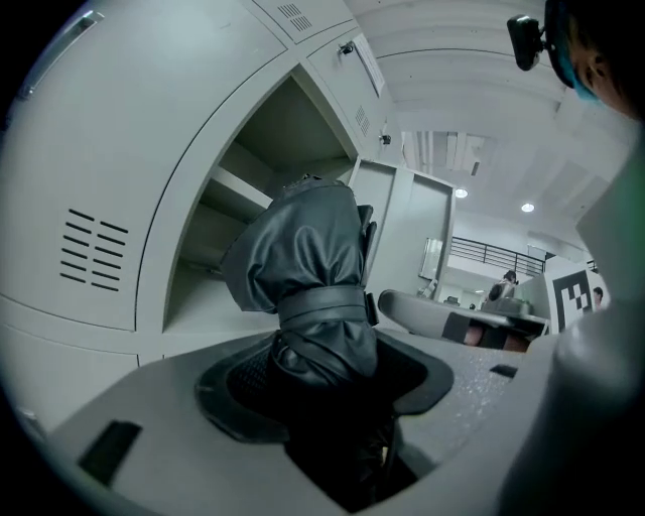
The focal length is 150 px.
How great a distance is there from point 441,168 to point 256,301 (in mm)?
5868

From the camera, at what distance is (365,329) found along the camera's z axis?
0.09m

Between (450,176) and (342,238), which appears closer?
(342,238)

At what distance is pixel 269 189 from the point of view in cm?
55.7

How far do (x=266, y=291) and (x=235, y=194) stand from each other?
192 mm

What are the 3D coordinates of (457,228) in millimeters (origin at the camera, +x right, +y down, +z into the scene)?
(5024, -1094, 4591)

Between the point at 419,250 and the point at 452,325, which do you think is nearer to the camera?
the point at 452,325

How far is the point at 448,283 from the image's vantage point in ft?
15.53

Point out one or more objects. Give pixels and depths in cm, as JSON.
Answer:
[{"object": "umbrella", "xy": [307, 258], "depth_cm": 9.6}]

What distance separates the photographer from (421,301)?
10.3cm

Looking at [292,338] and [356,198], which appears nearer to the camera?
[292,338]

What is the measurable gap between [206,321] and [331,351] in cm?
19.2

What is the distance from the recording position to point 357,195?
1.101 ft

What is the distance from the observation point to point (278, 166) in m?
0.53

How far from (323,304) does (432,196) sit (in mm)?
380

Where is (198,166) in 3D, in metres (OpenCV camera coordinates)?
(-0.122, -0.089, 0.110)

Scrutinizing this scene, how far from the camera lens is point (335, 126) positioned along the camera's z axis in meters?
0.26

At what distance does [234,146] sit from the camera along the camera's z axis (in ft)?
1.38
